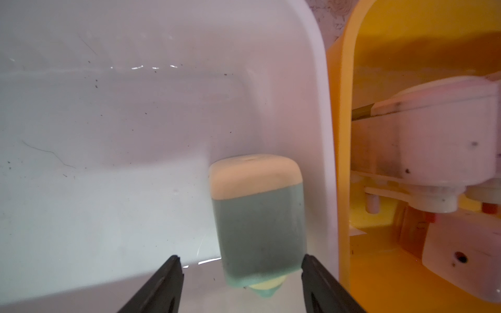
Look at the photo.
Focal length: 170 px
### Question for the scene: gripper goes 5cm ahead in its facing direction — is the white rectangular plastic tray at 145,89 still beyond it? True or false?
True.

### does the gripper need to shift right to line up with the white rectangular plastic tray at 145,89
True or false?
False.

### how far is the white rectangular plastic tray at 145,89 off the gripper line vertically in the hand cam
A rough figure will do.
Shift 7cm up to line up.

